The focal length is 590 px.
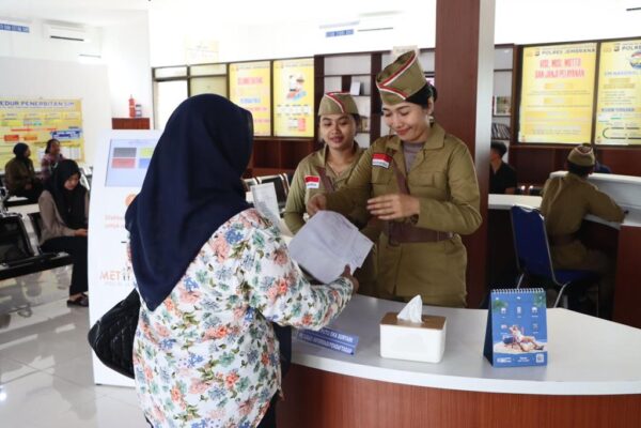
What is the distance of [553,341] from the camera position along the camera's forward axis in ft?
5.86

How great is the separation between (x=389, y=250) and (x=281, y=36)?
11.0m

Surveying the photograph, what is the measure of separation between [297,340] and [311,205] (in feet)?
2.20

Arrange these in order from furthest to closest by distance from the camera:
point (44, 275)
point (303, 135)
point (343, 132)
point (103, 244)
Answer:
point (303, 135), point (44, 275), point (103, 244), point (343, 132)

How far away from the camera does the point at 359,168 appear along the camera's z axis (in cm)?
253

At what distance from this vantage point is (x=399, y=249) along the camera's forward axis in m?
2.31

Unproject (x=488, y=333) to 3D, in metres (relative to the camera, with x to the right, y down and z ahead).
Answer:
(0.46, 0.33, 1.64)

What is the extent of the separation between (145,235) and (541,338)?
1065mm

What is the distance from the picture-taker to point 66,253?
216 inches

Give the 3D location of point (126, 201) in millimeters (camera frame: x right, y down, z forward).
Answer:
(-1150, -73, 3527)

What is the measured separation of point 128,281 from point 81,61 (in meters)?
11.2

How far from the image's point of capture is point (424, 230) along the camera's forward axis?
227 cm

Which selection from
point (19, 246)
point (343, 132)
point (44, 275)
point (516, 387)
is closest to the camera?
point (516, 387)

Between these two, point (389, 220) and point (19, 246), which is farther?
point (19, 246)

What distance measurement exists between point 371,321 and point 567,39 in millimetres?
8677

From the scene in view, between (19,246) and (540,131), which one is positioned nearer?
(19,246)

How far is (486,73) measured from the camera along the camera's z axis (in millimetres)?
3158

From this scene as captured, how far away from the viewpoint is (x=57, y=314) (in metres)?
5.20

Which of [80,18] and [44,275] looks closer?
[44,275]

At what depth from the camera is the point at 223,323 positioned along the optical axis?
1.49 m

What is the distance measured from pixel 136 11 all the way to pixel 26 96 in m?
2.68

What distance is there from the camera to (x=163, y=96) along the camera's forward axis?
12688 mm

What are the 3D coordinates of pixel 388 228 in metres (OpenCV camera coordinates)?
(0.27, 0.06, 2.35)
